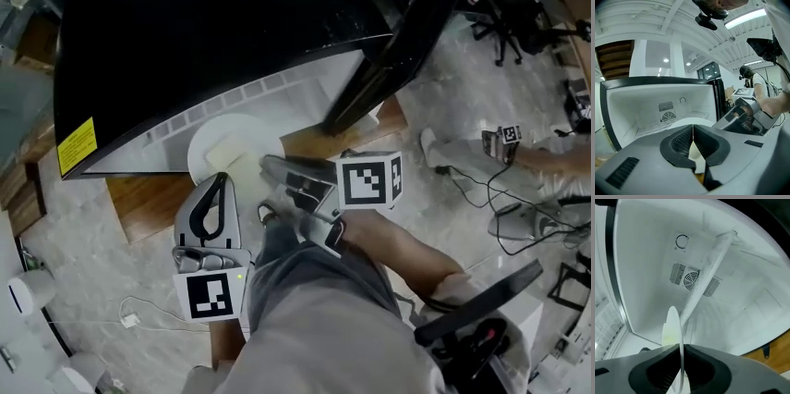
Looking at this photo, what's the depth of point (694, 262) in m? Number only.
0.302
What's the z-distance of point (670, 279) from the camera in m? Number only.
0.348
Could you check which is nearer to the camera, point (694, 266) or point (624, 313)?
point (624, 313)
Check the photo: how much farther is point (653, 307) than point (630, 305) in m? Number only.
0.182
